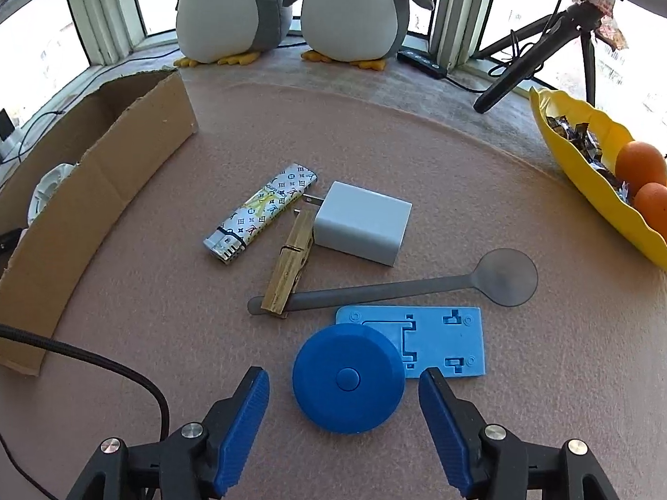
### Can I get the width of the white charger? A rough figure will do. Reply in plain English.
The white charger measures 5 cm across.

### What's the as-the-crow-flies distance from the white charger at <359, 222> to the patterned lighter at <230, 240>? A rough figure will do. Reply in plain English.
The white charger at <359, 222> and the patterned lighter at <230, 240> are 7 cm apart.

